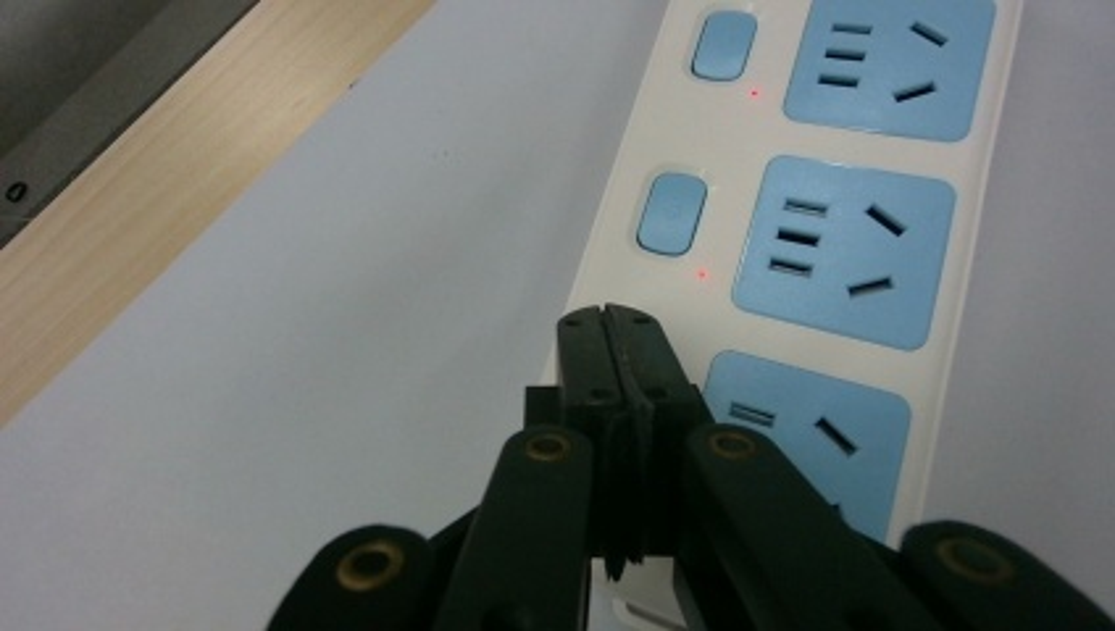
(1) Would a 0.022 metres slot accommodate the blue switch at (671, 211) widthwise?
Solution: Yes.
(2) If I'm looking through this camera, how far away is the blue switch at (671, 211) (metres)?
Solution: Around 0.118 metres.
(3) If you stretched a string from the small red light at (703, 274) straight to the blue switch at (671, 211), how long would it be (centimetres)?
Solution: Around 1.5 centimetres.
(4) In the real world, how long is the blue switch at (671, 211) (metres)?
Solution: Around 0.018 metres.
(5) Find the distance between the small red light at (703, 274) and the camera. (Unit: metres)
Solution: Around 0.113 metres.
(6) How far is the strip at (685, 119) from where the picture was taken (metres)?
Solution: Around 0.123 metres.
